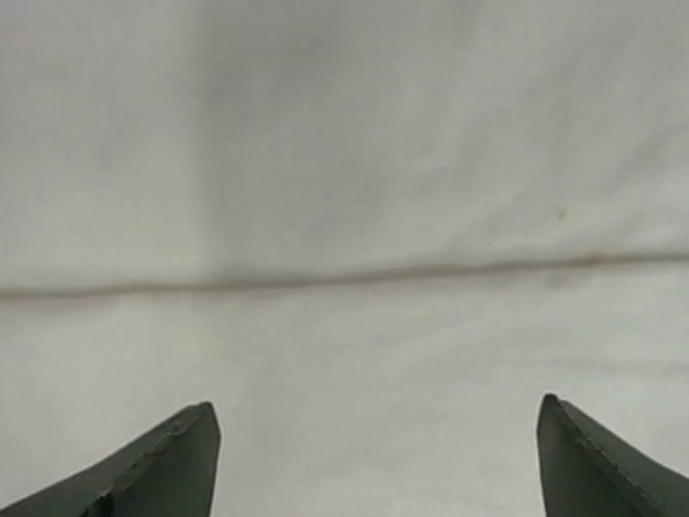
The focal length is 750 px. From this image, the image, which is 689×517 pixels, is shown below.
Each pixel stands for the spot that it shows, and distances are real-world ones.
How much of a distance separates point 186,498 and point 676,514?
7.8cm

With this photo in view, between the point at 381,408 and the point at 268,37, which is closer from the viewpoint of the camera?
the point at 268,37

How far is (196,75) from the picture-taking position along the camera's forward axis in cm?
19.5

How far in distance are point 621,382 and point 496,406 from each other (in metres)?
0.044

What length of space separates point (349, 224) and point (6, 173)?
9.1cm

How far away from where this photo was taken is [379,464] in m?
0.254

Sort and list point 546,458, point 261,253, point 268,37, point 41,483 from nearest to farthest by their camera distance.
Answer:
point 546,458
point 268,37
point 261,253
point 41,483

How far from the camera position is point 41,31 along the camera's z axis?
0.187m

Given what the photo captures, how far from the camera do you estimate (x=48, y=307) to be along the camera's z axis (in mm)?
217

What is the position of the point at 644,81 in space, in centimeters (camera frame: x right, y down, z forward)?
(8.2, -4.8, 20.6)

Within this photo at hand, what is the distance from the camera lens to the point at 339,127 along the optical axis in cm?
20.4

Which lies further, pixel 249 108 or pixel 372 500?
pixel 372 500

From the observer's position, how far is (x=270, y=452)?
247 millimetres

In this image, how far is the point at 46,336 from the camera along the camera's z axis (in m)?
0.221

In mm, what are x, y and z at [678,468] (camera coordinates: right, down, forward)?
(126, 79, 270)

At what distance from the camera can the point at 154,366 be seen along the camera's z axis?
228 mm

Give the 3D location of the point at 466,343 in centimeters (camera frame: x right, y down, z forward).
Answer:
(3.9, 2.7, 23.6)

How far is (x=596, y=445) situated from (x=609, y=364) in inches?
5.60

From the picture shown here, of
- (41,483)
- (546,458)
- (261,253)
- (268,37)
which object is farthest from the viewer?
(41,483)

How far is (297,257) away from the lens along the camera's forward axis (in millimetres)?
218

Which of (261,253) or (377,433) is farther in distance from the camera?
(377,433)

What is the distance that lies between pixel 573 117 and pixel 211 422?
13.0 cm

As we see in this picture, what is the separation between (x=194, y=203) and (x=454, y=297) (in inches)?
3.22
